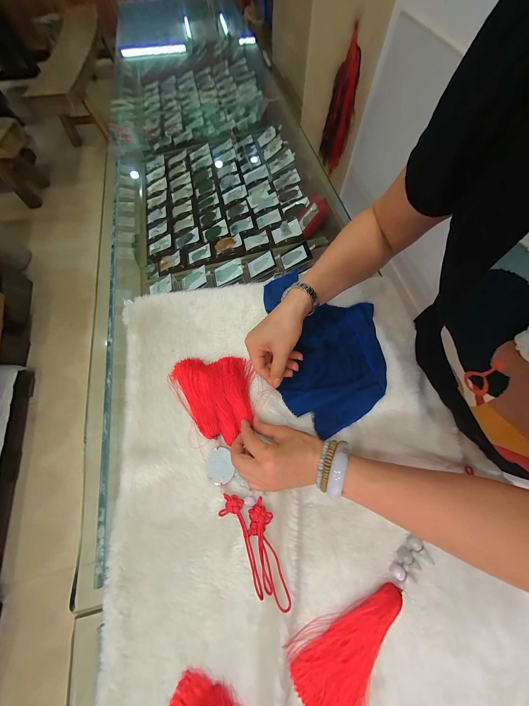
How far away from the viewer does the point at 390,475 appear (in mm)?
240

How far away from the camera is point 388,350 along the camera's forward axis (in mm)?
404

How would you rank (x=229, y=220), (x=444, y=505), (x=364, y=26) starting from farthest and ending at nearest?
(x=364, y=26) → (x=229, y=220) → (x=444, y=505)

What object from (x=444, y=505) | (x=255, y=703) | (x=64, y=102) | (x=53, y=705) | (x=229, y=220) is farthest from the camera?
(x=64, y=102)

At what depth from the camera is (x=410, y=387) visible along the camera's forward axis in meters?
0.368

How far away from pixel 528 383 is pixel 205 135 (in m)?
1.173

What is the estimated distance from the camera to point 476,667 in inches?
9.91

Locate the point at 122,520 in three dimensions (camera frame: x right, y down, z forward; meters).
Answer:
(-0.194, 0.228, 0.306)

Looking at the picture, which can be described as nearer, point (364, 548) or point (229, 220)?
point (364, 548)

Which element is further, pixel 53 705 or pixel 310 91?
pixel 310 91

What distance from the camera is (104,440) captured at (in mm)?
361

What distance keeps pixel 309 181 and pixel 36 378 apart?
1704 mm

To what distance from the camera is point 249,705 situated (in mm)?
246

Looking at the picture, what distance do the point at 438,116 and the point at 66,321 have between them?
1.946 metres

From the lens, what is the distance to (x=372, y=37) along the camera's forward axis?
1.010 metres

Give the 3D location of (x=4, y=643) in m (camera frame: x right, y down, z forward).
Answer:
(-1.038, 1.162, 0.898)

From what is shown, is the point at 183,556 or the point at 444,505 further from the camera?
the point at 183,556

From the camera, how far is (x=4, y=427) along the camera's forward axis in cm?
108.3

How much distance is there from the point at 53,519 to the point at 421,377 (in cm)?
155.9

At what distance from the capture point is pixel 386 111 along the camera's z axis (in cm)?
127.5

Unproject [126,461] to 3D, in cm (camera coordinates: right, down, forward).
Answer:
(-20.1, 15.8, 32.7)

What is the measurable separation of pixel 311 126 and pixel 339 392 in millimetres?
1572

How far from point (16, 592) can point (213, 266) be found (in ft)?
5.182
